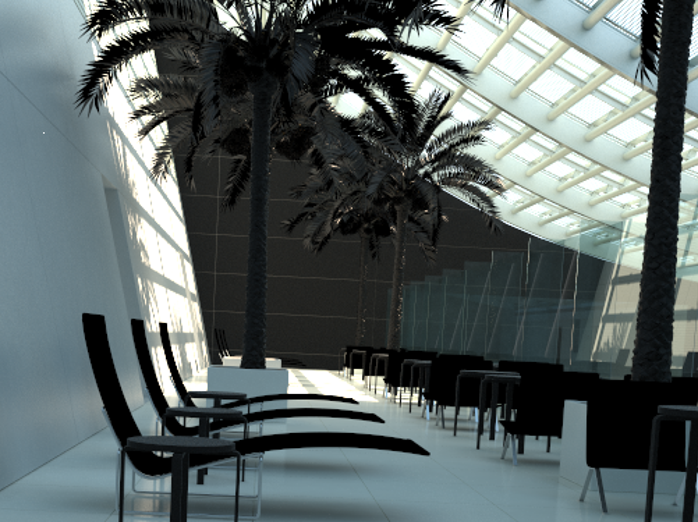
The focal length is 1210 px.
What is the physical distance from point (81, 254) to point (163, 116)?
341 inches

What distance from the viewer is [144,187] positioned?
24.9m

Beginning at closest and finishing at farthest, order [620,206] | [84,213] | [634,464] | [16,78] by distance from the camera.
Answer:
1. [634,464]
2. [16,78]
3. [84,213]
4. [620,206]

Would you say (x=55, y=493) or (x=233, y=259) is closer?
(x=55, y=493)

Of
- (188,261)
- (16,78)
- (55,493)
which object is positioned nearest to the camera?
(55,493)

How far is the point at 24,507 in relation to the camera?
6.93 metres

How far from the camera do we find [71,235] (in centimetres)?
1314

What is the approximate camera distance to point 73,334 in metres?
11.9

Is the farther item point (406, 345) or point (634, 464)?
point (406, 345)

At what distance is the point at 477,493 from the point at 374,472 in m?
1.27

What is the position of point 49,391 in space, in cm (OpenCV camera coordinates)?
(-249, 107, 997)

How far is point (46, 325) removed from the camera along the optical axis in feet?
34.4

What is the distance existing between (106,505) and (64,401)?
3.61 metres

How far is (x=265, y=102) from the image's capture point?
1560cm

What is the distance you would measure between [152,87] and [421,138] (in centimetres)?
916

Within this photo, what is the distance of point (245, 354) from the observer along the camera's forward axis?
605 inches

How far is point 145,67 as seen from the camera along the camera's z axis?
33.5m

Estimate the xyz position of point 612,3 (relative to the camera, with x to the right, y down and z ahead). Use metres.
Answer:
(4.13, -3.96, 20.39)

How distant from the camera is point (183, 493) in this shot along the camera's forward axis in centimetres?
645

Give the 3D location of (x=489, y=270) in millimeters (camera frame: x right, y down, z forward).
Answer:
(2683, 218, 23707)

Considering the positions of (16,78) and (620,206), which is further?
(620,206)

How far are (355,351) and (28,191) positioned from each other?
20448 mm

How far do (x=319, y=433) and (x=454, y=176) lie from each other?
68.7ft
